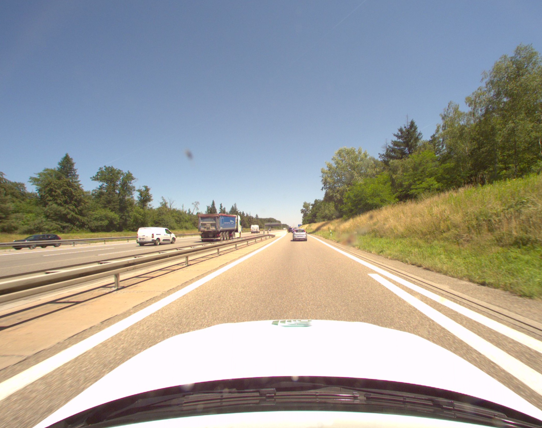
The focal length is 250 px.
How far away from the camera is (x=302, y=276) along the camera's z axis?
7.50 meters

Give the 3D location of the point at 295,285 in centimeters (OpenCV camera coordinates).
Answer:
(66, 186, 637)

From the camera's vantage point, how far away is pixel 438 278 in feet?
21.3

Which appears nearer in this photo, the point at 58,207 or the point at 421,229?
the point at 421,229

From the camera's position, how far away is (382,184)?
115ft

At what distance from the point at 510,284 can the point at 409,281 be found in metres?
2.04

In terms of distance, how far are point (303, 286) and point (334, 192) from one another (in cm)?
5401

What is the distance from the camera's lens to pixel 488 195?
9927mm

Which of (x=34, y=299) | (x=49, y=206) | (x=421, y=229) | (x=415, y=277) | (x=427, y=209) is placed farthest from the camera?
(x=49, y=206)

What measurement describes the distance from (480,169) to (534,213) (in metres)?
30.1

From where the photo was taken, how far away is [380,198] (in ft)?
106

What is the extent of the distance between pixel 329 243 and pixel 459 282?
16466 millimetres

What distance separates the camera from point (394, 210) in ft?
66.3

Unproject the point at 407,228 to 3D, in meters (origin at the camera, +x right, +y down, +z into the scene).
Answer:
(7.89, 0.79, 13.66)

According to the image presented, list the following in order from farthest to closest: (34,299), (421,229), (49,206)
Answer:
(49,206) → (421,229) → (34,299)

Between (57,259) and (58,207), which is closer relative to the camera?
(57,259)

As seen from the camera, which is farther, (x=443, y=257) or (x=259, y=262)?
(x=259, y=262)

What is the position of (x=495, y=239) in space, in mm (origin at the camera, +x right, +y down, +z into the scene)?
(7454, 818, 7607)

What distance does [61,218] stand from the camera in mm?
77737

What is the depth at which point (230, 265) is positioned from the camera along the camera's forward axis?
10.2m

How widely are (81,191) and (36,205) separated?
18.5m

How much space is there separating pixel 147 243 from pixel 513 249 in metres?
24.9

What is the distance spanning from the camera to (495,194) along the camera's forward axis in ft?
32.6
